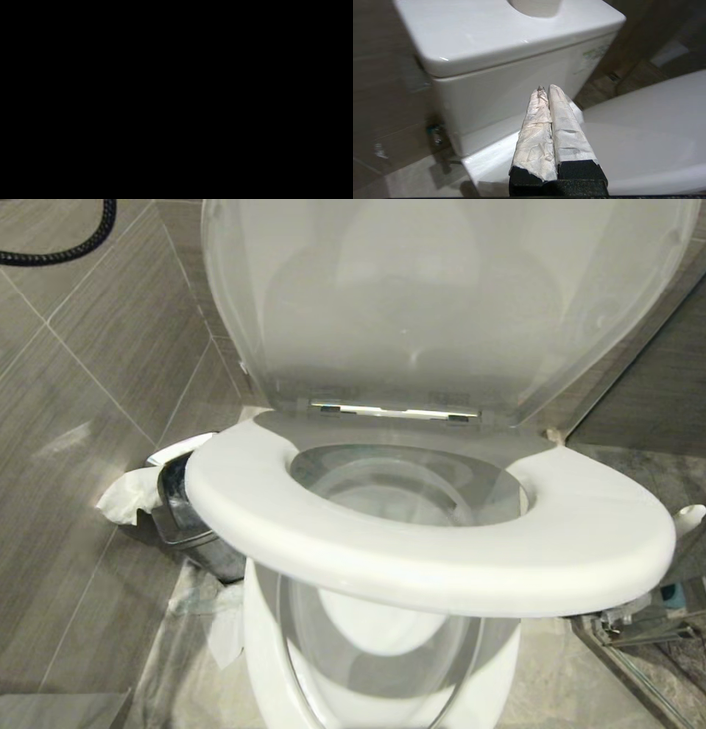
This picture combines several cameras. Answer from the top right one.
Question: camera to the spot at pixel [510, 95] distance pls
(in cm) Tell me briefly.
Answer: Approximately 34.7cm.

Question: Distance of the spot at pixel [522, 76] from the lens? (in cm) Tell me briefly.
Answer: That's 32.2cm.

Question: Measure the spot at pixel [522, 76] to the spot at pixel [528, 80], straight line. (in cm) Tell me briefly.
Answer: It comes to 2.2cm.

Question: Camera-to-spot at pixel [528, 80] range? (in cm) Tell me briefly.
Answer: About 34.1cm.

